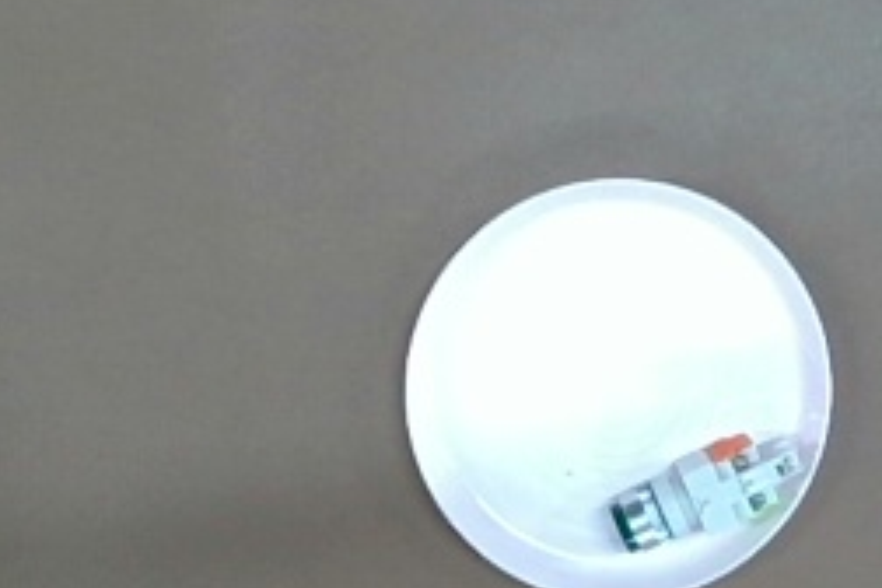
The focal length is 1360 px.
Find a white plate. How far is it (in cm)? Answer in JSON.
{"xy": [621, 327], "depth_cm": 59.5}
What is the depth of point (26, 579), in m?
0.62
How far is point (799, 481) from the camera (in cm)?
58.7
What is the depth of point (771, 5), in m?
0.58
